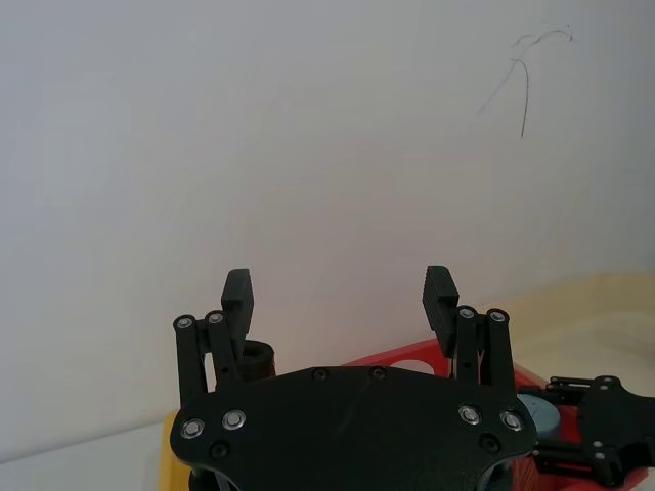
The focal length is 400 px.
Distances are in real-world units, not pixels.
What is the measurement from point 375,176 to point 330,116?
0.096 m

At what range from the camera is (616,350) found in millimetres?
601

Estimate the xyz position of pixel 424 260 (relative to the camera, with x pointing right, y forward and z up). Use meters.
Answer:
(0.139, 0.574, -0.019)

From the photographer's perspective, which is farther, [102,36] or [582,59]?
[582,59]

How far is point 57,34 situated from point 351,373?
0.417 m

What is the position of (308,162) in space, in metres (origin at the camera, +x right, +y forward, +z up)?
(-0.021, 0.472, 0.099)

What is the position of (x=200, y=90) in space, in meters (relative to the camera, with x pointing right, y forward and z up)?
(-0.129, 0.409, 0.160)

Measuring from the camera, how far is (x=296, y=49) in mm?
425

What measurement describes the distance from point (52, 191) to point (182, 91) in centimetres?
16.5

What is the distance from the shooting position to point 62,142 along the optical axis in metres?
0.388

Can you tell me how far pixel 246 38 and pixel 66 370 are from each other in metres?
0.411

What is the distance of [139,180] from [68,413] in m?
0.282

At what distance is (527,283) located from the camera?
64.9 centimetres

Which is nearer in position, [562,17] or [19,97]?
[19,97]

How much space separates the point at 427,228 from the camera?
56.0cm

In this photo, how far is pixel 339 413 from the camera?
0.107m

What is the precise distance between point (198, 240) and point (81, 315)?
0.492 ft

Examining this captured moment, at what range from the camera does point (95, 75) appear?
37.8 centimetres

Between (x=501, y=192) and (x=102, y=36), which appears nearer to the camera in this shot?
(x=102, y=36)

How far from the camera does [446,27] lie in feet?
1.538

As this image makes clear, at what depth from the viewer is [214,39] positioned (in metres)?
0.399
